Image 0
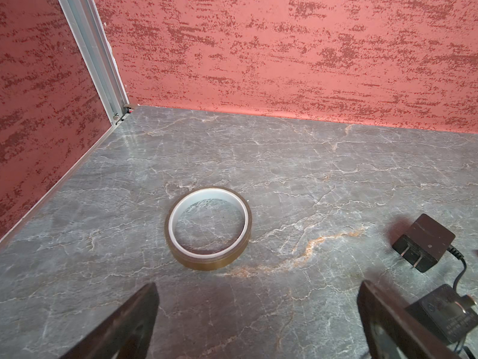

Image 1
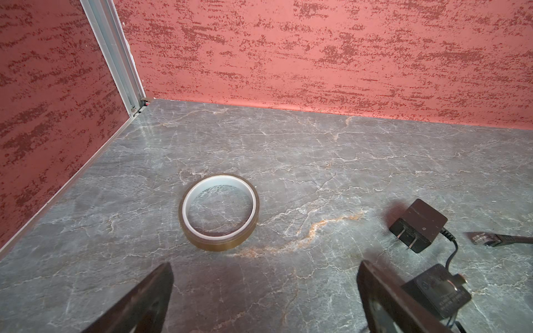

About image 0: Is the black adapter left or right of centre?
right
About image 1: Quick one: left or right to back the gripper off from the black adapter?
left
